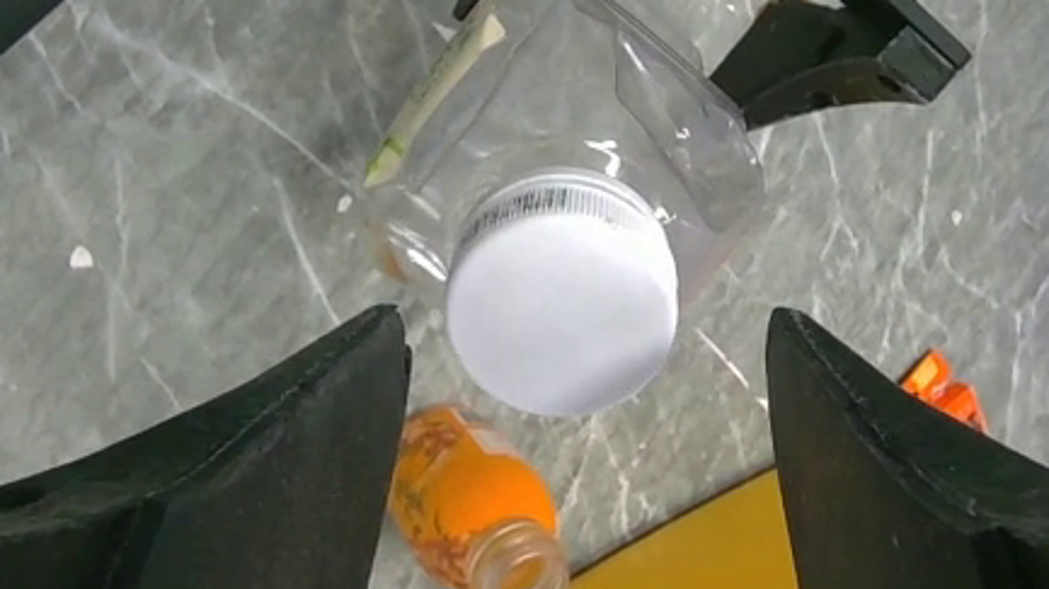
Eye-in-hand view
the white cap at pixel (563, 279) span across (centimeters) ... 3.8
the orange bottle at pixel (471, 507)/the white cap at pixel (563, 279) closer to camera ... white cap
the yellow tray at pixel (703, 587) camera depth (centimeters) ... 49.9
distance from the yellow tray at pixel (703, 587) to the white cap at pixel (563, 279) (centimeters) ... 39.3
